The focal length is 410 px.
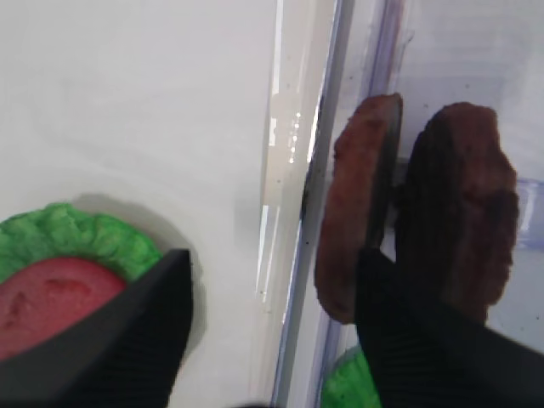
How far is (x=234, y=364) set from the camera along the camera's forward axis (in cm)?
23.5

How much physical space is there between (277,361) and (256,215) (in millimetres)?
84

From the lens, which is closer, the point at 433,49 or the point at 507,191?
the point at 507,191

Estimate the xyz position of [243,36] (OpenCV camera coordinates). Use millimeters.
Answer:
(-15, -75, 202)

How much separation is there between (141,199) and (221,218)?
44 millimetres

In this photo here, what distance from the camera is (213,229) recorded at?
0.22 meters

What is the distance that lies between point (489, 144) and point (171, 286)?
0.331 feet

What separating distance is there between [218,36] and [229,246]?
0.352 ft

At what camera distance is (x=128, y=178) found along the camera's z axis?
220mm

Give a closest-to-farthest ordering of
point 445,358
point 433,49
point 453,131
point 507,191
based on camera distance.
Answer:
point 445,358 < point 507,191 < point 453,131 < point 433,49

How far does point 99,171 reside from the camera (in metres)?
0.22

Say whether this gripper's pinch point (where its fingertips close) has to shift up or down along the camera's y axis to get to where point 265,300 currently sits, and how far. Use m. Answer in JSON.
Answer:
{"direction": "down", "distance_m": 0.034}

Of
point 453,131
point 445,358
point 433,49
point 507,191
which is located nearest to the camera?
point 445,358

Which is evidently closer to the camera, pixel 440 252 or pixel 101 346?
pixel 101 346

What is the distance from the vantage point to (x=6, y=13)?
0.688ft

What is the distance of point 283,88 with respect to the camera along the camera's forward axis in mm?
205

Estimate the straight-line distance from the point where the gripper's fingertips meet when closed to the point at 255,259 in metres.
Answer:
0.10

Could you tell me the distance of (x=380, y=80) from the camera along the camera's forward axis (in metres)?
0.20

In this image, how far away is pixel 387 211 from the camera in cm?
20.6

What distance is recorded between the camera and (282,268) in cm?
22.2

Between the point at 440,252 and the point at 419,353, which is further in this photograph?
the point at 440,252

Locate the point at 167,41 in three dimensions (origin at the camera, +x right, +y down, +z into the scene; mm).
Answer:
(-53, -74, 205)

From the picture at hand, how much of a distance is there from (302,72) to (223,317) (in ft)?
0.45

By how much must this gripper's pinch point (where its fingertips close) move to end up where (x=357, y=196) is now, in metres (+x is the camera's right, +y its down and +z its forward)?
(0.025, -0.023, 0.001)

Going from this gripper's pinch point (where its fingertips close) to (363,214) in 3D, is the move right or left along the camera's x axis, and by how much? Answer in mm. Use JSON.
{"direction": "right", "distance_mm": 27}

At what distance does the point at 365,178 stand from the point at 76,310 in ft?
0.53

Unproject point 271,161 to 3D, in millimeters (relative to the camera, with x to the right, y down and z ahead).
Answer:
(-1, -15, 212)
